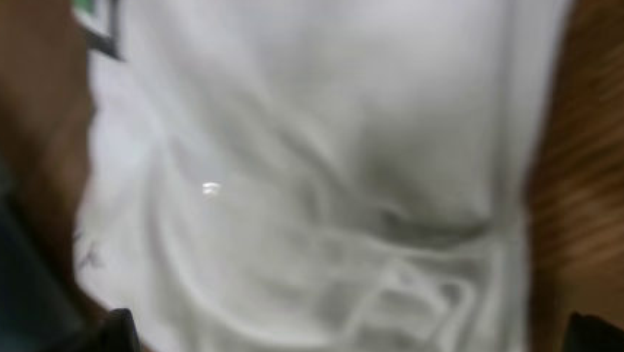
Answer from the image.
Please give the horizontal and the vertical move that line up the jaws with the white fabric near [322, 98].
9 millimeters to the left / 40 millimeters up.
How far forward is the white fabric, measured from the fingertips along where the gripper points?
28 millimeters.
